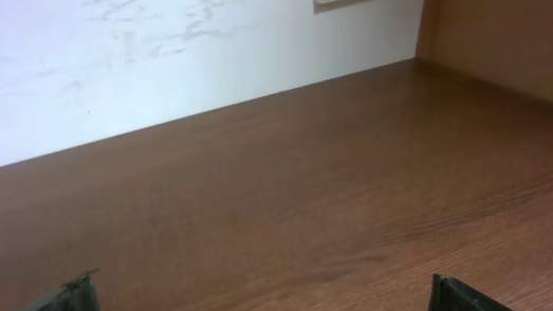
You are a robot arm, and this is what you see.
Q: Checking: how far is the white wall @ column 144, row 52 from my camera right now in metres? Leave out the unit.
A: 0.539
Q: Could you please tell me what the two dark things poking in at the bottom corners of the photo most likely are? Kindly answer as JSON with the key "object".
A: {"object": "gripper fingers"}
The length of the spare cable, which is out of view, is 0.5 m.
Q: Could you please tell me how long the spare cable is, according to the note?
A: The spare cable is 0.5 m long.
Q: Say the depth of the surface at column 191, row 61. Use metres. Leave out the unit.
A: 0.574
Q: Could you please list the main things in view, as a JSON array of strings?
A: ["brown wood-look surface", "white wall or panel", "brown upright panel", "dark gripper fingertips"]
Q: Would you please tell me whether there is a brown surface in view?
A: Yes, there is.
